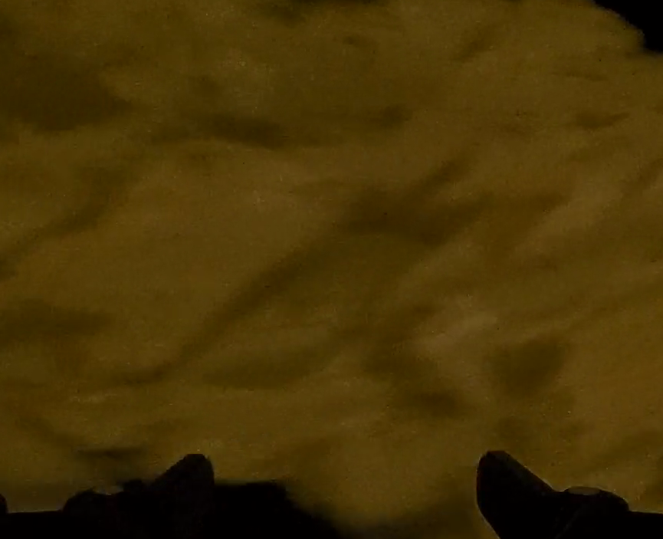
Estimate the camera's range to the spot at pixel 334,421.
(A) 12.9 cm (B) 27.4 cm (C) 58.3 cm (D) 123.9 cm

B

What's the camera depth reading for the spot at pixel 598,410?
(A) 38.5 cm (B) 23.5 cm

B

Who's closer to the camera, the spot at pixel 42,58 or the spot at pixel 362,365?
(A) the spot at pixel 362,365 (B) the spot at pixel 42,58

A

Checking: how far is the spot at pixel 334,421 from the spot at pixel 598,410?
(A) 6.8 cm (B) 12.7 cm

B

In three-dimensional space, how far apart are the spot at pixel 308,138 and the spot at pixel 362,365?
(A) 15.5 cm (B) 33.9 cm

A

Could you estimate how far the spot at pixel 308,138 is from the camera?
(A) 13.0 cm (B) 36.3 cm (C) 60.6 cm (D) 21.7 cm

B

